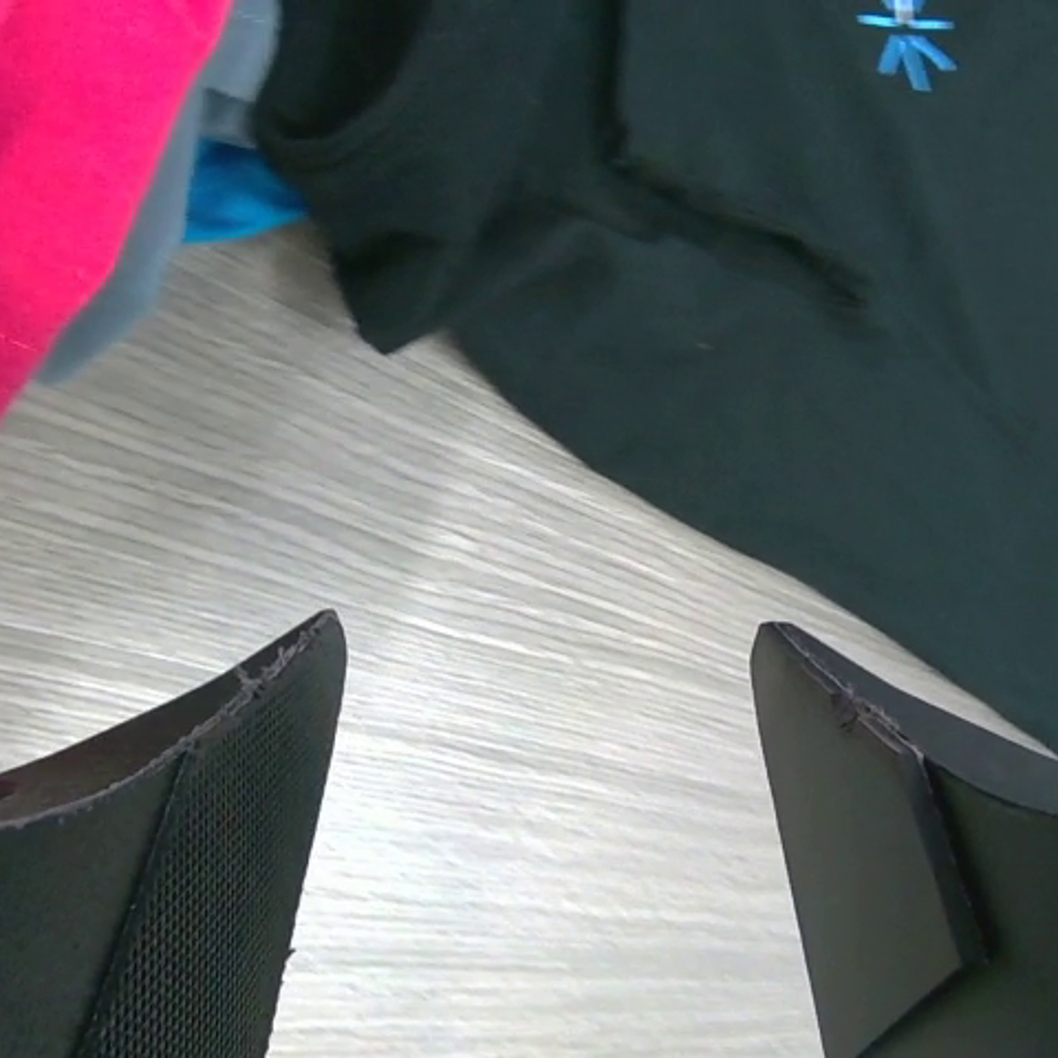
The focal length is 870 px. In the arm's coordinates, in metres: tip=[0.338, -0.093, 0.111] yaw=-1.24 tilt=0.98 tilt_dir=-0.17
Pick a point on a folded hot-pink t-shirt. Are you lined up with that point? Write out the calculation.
Folded hot-pink t-shirt: at (1, 199)
Spot straight below the gripper: (342, 585)
Gap right in the image ~ -0.079 m
Gap up in the image ~ 0.060 m
Image right, in the arm's axes = (cos(yaw), sin(yaw)) = (cos(-1.24), sin(-1.24)) = (0.325, -0.946)
Image up, in the arm's axes = (-sin(yaw), cos(yaw)) = (0.946, 0.325)
Move = gap right * image right + gap up * image up = -0.079 * (0.325, -0.946) + 0.060 * (0.946, 0.325) = (0.031, 0.094) m
Goal = tip + move = (0.338, -0.093) + (0.031, 0.094) = (0.369, 0.001) m
Distance to move = sqrt(0.031**2 + 0.094**2) = 0.099 m
Lined up (within 0.02 m)? 0.099 >= 0.02, so no
